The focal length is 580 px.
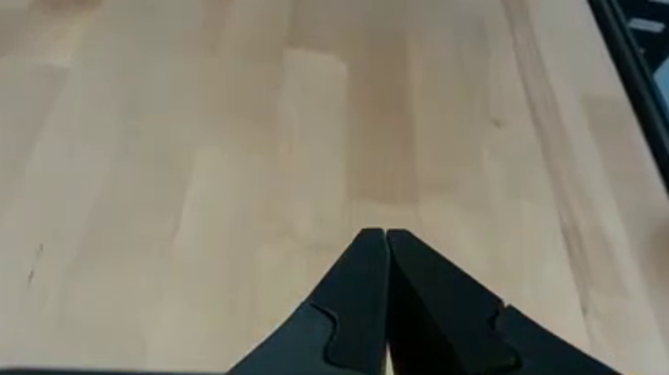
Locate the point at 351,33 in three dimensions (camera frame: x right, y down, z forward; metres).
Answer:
(0.013, -0.123, 0.456)

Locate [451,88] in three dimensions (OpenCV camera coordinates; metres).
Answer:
(0.088, -0.076, 0.440)

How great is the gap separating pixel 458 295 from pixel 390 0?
452 millimetres

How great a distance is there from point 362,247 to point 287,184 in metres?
0.260

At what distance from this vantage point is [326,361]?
0.061 m

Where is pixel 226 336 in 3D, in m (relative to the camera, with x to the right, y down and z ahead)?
(-0.054, 0.074, 0.291)

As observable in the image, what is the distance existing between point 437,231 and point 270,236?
10.2cm

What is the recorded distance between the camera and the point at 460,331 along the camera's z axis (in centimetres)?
6.9

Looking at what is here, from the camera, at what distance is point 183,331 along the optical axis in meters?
0.288

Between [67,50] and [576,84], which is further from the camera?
[576,84]

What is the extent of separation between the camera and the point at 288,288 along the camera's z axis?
314 millimetres

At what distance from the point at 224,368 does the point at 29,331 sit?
0.308ft

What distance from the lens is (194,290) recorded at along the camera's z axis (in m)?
0.302

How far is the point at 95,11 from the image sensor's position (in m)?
0.413

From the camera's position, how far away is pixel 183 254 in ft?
1.024

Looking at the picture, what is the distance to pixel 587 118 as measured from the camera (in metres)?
0.453

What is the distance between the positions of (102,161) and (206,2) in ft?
0.564

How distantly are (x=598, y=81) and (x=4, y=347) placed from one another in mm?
463

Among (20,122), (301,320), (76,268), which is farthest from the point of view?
(20,122)

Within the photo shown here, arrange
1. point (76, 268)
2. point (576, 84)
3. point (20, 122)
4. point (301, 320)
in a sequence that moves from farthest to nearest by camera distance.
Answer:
point (576, 84) > point (20, 122) > point (76, 268) > point (301, 320)

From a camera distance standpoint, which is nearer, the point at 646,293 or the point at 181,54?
the point at 646,293

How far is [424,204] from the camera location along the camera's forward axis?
36.8cm

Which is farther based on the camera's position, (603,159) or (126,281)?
(603,159)
